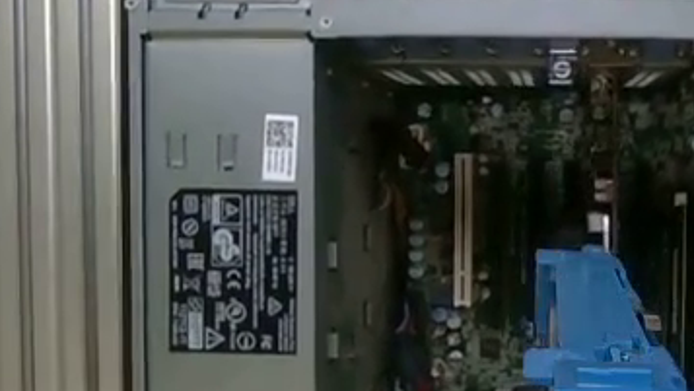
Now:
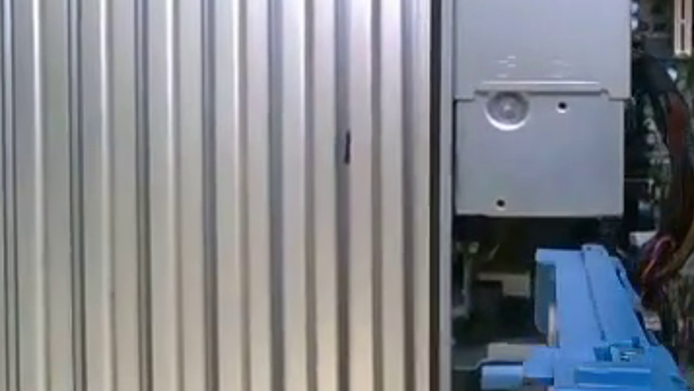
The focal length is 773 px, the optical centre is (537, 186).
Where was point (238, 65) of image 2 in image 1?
[55, 289]
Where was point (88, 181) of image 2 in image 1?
out of view
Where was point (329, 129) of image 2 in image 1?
hidden
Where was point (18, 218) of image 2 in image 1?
out of view
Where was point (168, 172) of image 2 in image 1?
out of view
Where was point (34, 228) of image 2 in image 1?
out of view
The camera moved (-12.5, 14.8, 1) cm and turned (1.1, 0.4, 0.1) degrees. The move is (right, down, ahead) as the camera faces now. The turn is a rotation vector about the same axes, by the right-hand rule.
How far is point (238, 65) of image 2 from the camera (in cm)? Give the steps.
In image 1: (55, 289)
Lens distortion: too large to triangulate
Depth by eye ≈ 46.7 cm
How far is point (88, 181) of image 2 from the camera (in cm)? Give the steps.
In image 1: out of view, so can't triangulate
Depth by eye ≈ 46.7 cm
